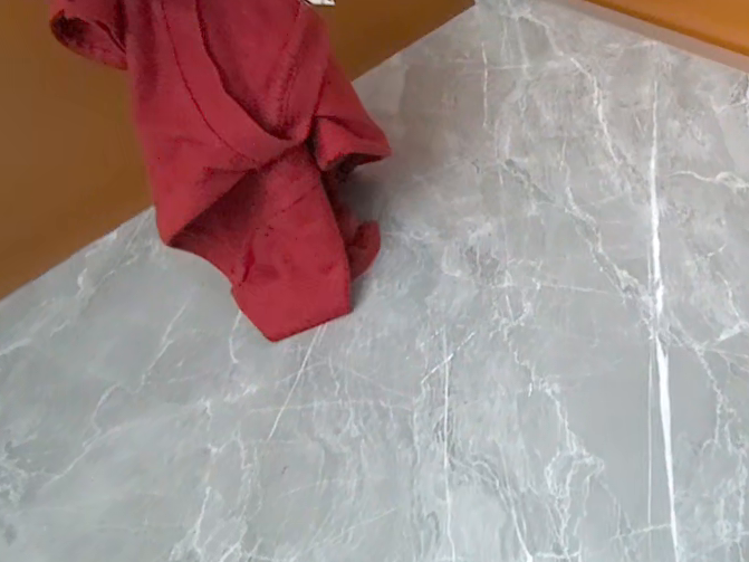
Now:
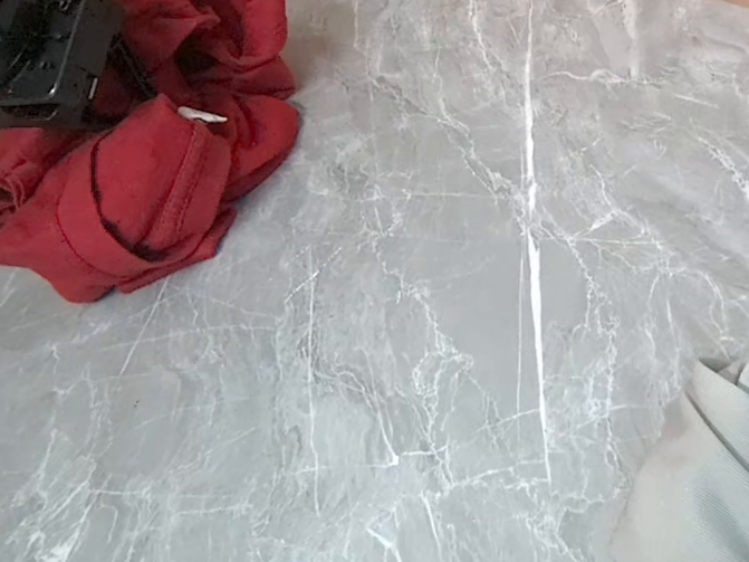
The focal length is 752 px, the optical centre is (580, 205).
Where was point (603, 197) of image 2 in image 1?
[730, 307]
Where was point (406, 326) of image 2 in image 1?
[538, 421]
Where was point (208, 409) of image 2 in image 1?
[350, 484]
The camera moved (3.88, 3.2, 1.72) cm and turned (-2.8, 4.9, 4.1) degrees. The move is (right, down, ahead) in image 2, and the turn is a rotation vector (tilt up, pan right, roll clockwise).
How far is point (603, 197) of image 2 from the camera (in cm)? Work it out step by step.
In image 1: (730, 307)
Lens distortion: small
With the camera's turn undone = (730, 307) rotated by (2.8, -4.9, -4.1) degrees = (669, 260)
Shift in x = 669 - 603 = 66 px
Pixels from centre = 669 - 580 = 89 px
Depth = (focal length * move right - pixels from centre * move ahead) / shift = (752 * 3.88 - 89 * 1.72) / 66 = (2917.76 - 153.08) / 66 = 2764.68 / 66 = 41.9 cm
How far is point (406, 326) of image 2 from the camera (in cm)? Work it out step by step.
In image 1: (538, 421)
Lens distortion: small, but non-square pixels can throw off triangulation
Depth ~ 37.9 cm
